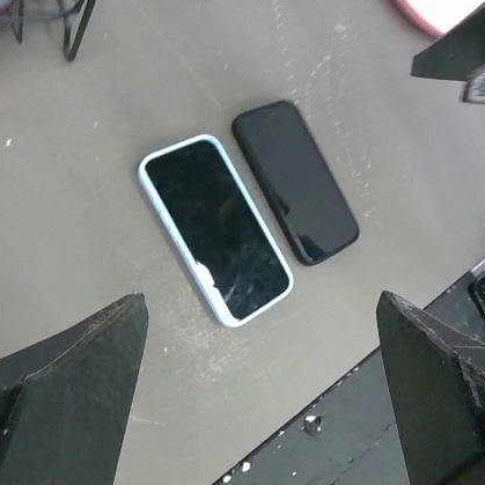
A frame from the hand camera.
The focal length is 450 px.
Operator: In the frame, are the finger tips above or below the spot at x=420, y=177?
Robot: below
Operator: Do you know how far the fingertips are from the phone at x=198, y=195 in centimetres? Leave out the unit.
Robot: 22.6
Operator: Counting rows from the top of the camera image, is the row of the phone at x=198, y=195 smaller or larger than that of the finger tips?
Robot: smaller
